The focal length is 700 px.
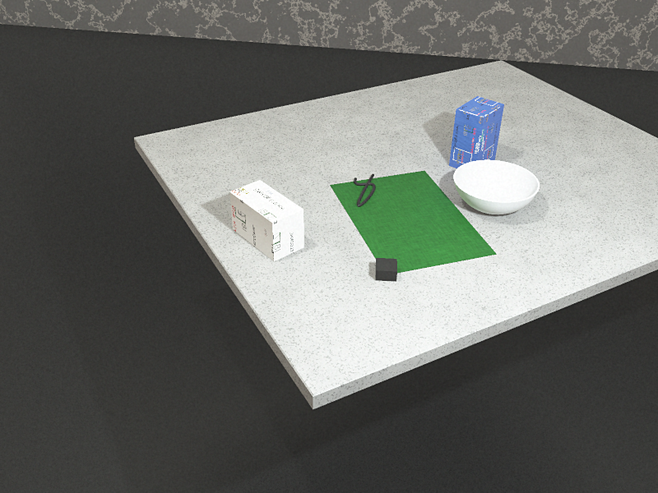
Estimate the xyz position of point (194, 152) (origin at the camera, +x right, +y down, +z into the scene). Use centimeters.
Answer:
(-28.7, -20.1, 149.9)

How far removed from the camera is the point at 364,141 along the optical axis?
1.55 meters

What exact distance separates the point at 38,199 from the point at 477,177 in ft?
5.79

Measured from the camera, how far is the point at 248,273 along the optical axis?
1.16 meters

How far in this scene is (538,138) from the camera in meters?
1.57

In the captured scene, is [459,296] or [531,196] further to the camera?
[531,196]

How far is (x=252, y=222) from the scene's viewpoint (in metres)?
1.19

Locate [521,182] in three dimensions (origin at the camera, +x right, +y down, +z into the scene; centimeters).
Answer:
(37.1, -12.3, 135.0)

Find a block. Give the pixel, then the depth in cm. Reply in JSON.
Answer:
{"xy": [386, 269], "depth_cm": 113.5}

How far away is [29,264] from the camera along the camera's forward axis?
7.237ft

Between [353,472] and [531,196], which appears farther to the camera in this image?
[353,472]

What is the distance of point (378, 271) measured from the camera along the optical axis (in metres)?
1.13

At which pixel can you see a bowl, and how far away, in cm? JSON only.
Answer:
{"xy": [495, 186], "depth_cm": 137.5}

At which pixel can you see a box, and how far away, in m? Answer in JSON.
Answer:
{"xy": [475, 131], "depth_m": 1.382}

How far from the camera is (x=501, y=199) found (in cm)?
134.9

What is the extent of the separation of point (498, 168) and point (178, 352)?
1004 mm

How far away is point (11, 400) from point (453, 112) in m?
1.30

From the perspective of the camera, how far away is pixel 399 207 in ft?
4.36

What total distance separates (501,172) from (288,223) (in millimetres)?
470

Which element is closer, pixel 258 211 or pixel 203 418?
pixel 258 211
